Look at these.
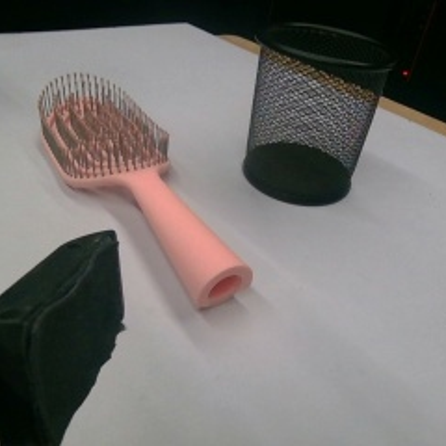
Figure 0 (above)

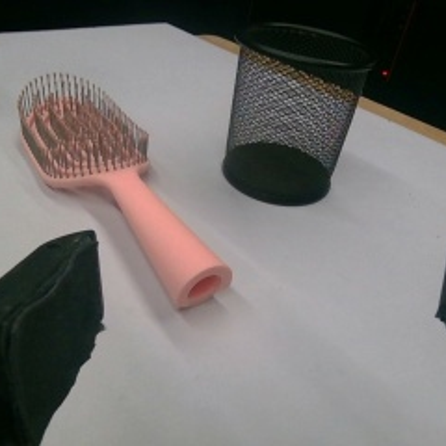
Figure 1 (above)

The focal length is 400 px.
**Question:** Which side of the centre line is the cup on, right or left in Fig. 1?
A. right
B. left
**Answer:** A

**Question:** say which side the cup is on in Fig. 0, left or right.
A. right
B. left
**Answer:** A

